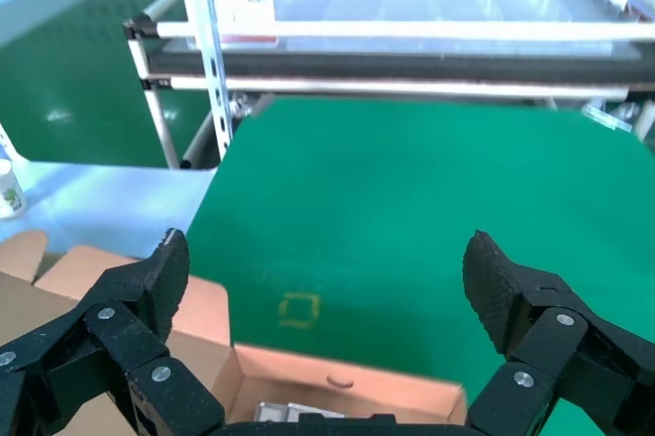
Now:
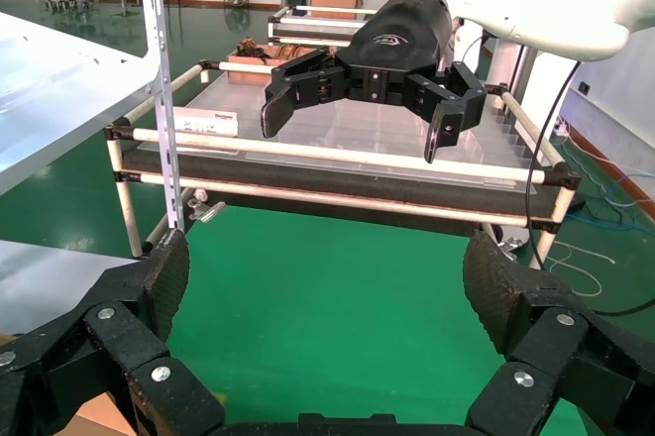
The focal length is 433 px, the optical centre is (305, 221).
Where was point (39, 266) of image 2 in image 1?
[76, 184]
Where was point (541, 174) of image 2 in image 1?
[652, 28]
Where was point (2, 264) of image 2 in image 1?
[37, 185]
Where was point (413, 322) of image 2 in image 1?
[527, 203]
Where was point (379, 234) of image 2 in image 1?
[462, 112]
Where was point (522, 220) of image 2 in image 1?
[623, 91]
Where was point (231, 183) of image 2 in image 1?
[274, 79]
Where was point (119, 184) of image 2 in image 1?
[148, 93]
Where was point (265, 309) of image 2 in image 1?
[346, 201]
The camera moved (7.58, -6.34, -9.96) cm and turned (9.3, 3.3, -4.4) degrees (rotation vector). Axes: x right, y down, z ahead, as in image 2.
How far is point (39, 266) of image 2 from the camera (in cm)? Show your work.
In image 1: (76, 184)
Lens distortion: small
With the camera's turn undone = (76, 184) rotated by (-9.3, -3.3, 4.4) degrees = (45, 235)
Shift in y = 235 - 266 = -31 px
Pixels from centre = 235 - 221 = 14 px
Depth = (focal length × move down - pixels from centre × move ahead) / shift = (433 × (-6.34) - 14 × (-9.96)) / (-31) = (-2745.22 - (-139.44)) / (-31) = -2605.78 / (-31) = 84.1 cm
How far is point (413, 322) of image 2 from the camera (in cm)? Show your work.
In image 1: (527, 203)
Lens distortion: small
With the camera's turn undone = (527, 203) rotated by (-9.3, -3.3, 4.4) degrees = (496, 289)
Shift in x = 496 - 413 = 83 px
Pixels from centre = 496 - 305 = 191 px
Depth = (focal length × move right - pixels from centre × move ahead) / shift = (433 × 7.58 - 191 × (-9.96)) / 83 = (3282.14 - (-1902.36)) / 83 = 5184.5 / 83 = 62.5 cm
